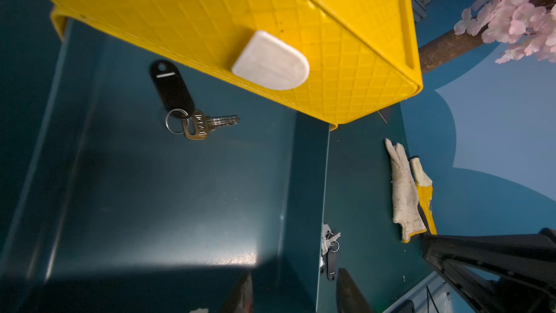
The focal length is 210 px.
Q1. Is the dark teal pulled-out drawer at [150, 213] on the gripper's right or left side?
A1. left

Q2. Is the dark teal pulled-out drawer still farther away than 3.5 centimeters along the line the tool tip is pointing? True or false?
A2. true

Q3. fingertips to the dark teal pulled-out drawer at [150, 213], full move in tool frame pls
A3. 11.0 centimeters left, 2.5 centimeters down and 5.9 centimeters forward

